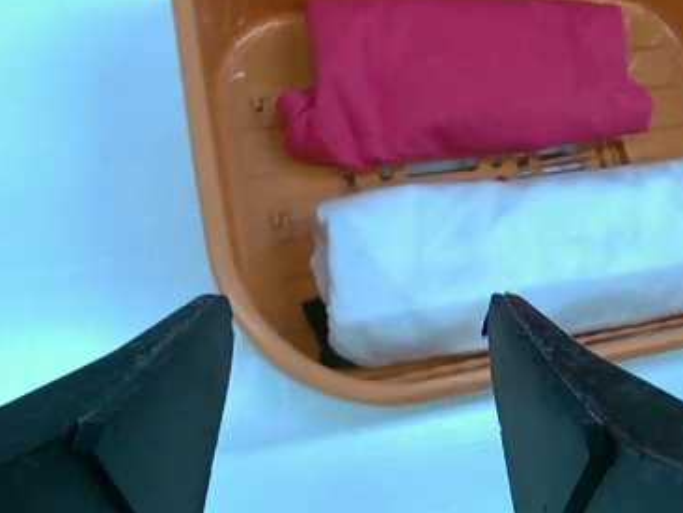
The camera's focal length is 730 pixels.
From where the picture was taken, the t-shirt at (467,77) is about 44 centimetres away.
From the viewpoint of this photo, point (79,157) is 46 centimetres away.
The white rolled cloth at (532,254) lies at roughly 41 centimetres from the camera.
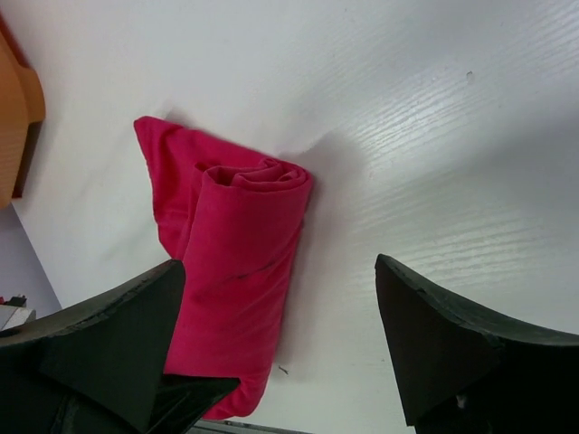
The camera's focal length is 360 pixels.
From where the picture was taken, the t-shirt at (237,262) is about 24 centimetres away.
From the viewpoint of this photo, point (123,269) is 48 centimetres away.
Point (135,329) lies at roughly 10 centimetres from the camera.
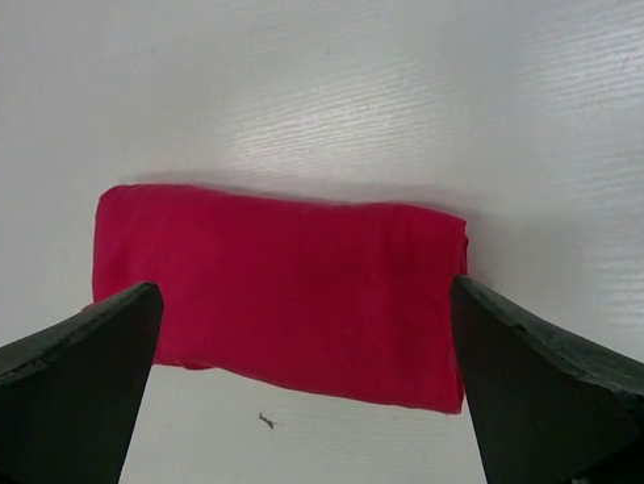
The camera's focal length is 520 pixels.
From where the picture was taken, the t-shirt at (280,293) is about 27 centimetres away.
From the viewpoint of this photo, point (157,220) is 29 centimetres away.
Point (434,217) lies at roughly 25 centimetres from the camera.
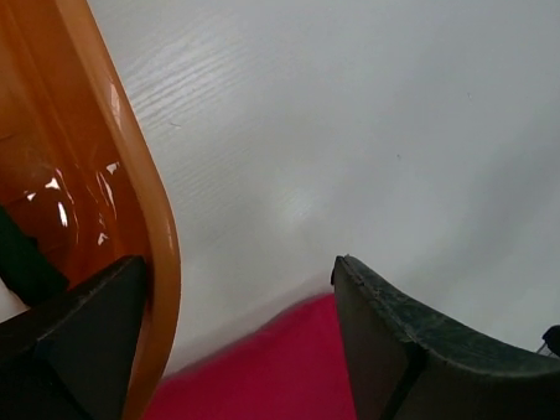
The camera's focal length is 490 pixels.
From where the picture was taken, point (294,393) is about 31 centimetres away.
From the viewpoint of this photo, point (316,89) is 35 centimetres away.
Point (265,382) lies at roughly 30 centimetres from the camera.
